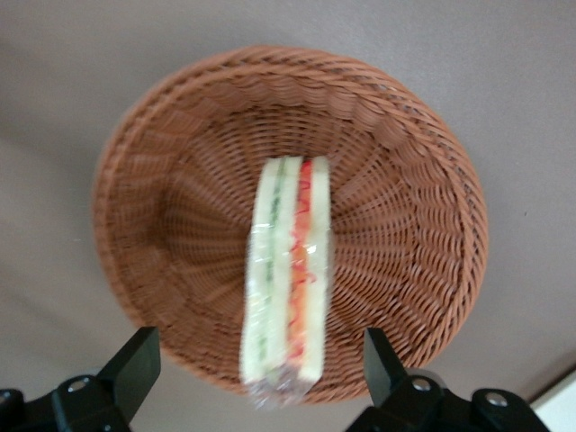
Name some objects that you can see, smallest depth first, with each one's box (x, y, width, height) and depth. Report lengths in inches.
1. wrapped sandwich: [240, 157, 90, 250], 8.0 in
2. brown wicker basket: [94, 46, 394, 356], 11.5 in

